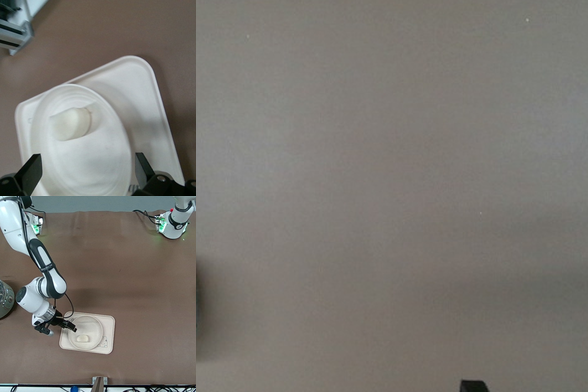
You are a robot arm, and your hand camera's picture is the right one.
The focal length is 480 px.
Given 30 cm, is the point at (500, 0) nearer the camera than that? No.
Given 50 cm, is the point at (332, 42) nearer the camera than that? No.
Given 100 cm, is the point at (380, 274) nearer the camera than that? Yes.
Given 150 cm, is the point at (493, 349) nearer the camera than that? Yes.
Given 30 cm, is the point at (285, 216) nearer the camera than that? No.
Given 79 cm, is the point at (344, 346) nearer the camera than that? Yes.
